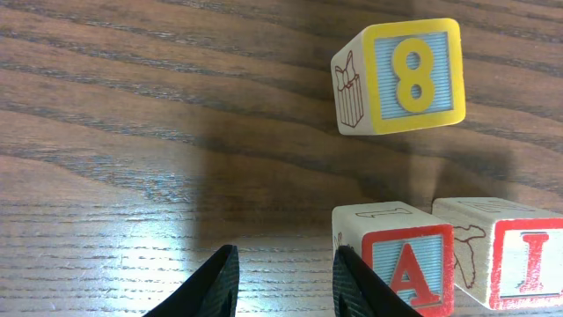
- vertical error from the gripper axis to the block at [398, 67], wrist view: up 6.0 centimeters
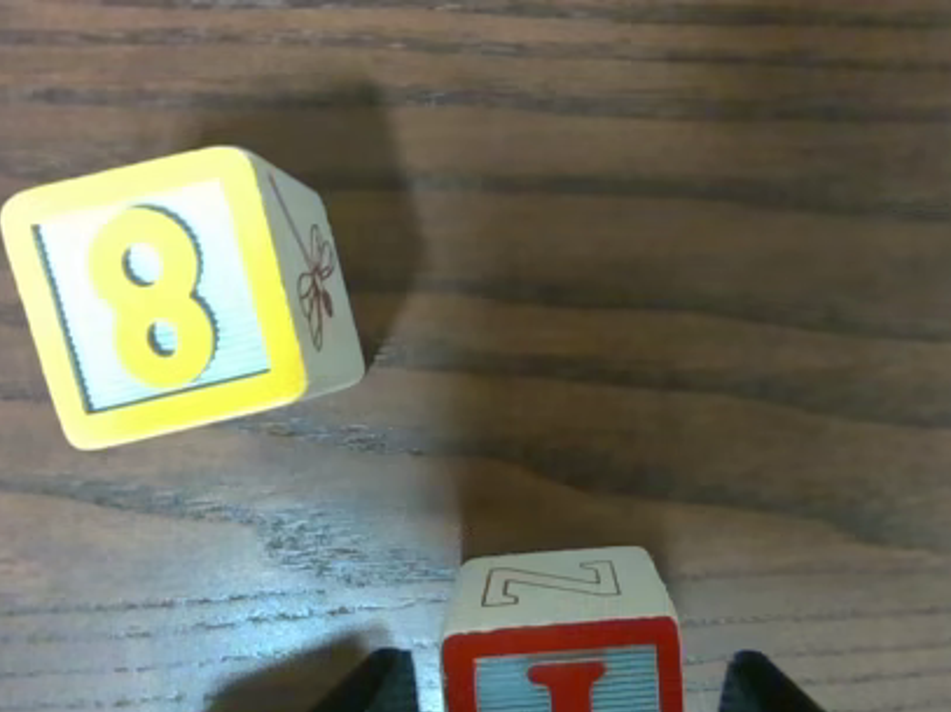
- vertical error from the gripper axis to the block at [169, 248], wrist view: up 5.2 centimeters
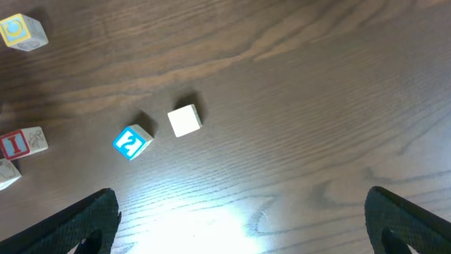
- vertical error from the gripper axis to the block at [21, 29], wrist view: up 3.9 centimeters
